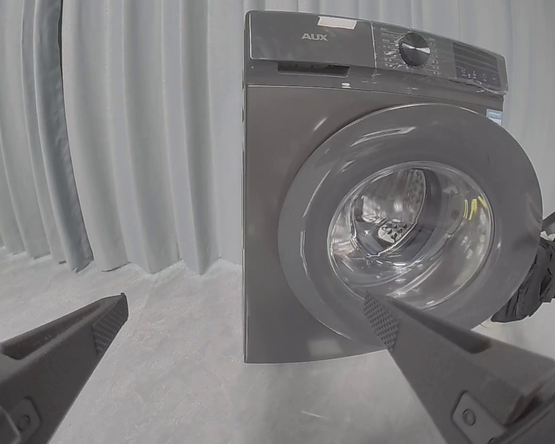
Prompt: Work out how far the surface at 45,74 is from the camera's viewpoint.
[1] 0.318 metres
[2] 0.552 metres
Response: 2

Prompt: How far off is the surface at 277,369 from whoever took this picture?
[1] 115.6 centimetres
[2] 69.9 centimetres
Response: 2

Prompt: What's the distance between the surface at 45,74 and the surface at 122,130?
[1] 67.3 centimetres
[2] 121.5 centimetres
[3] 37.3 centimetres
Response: 3

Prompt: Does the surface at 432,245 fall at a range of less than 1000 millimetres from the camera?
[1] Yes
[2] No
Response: 1

